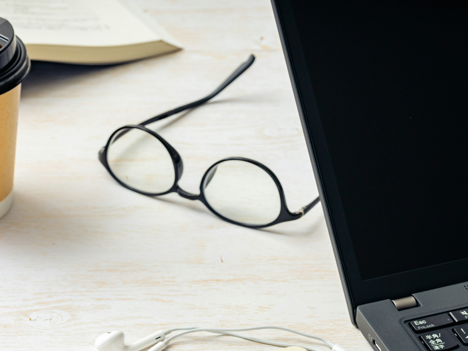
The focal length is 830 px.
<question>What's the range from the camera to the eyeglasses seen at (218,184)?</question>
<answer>about 53.3 centimetres</answer>
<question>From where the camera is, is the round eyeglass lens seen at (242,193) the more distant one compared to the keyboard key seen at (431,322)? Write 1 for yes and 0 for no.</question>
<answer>1</answer>
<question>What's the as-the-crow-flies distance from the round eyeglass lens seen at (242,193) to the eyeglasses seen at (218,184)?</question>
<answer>about 1.7 centimetres</answer>
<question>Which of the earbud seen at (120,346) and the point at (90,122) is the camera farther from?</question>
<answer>the point at (90,122)</answer>
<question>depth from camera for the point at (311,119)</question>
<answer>about 43.5 centimetres</answer>
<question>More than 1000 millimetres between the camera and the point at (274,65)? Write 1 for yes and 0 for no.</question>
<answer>0</answer>
